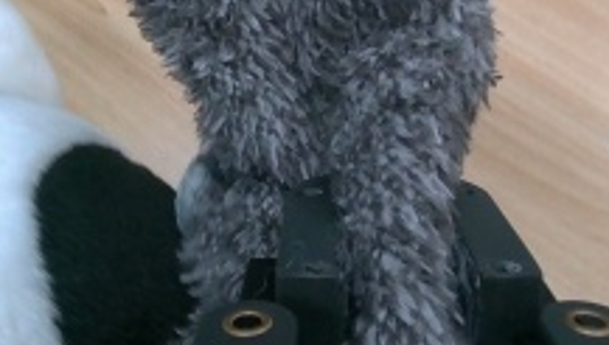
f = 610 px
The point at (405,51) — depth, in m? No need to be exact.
Looks like 0.10 metres.
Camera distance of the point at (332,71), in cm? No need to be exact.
About 11 centimetres from the camera.
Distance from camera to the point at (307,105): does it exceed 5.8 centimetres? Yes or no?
yes
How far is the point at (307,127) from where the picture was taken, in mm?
Somewhere near 107 millimetres.
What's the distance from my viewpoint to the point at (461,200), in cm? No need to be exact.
9 centimetres or so.
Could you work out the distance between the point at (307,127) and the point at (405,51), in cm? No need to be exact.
2 centimetres
